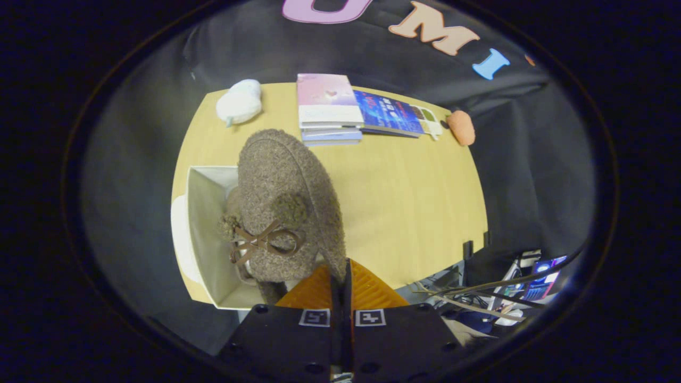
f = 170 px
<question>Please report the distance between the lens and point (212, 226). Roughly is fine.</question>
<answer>~25 cm</answer>
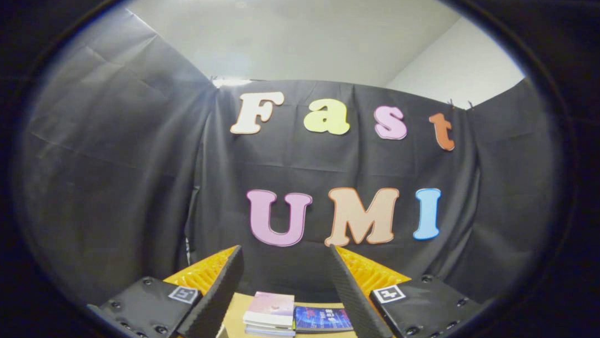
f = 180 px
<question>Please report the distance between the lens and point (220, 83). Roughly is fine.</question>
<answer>~106 cm</answer>
